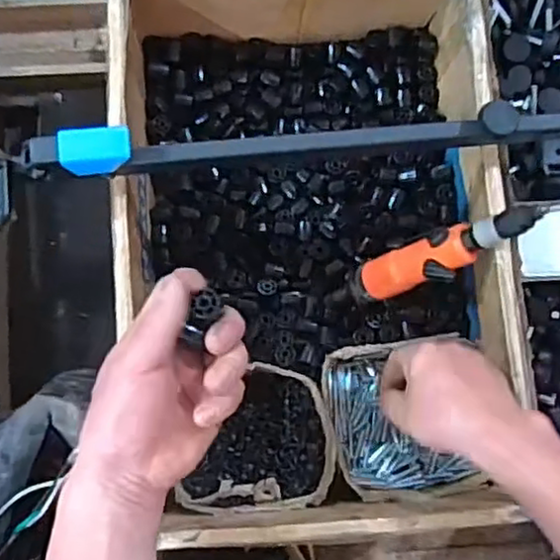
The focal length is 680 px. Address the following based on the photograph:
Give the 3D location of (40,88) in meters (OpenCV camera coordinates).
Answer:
(-0.281, -0.224, 0.792)

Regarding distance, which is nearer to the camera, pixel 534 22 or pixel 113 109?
pixel 113 109

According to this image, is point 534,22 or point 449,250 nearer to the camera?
point 449,250

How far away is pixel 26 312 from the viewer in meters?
0.824

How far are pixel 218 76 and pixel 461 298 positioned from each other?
357 mm

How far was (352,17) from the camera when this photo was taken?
750 millimetres

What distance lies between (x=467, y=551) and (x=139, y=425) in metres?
0.490

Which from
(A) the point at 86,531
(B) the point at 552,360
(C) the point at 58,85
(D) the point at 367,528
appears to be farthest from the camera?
(C) the point at 58,85

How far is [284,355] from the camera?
28.03 inches

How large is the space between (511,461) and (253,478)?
0.937ft

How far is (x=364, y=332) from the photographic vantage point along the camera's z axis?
71.7 centimetres

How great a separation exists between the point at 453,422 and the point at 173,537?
0.243 meters

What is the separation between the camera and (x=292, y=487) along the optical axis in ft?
2.221

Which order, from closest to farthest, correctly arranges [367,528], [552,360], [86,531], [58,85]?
[86,531] → [367,528] → [552,360] → [58,85]

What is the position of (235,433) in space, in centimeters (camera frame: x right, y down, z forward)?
(-4.5, 15.8, 70.3)

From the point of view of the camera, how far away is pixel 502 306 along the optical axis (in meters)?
0.595

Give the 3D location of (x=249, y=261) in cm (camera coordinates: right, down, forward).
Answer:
(-3.2, -2.0, 73.1)

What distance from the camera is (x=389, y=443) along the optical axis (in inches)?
27.56

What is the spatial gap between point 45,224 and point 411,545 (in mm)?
574

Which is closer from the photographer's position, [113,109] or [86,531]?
[86,531]

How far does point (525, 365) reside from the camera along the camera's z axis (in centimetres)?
58.2

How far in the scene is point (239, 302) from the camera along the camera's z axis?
719 millimetres
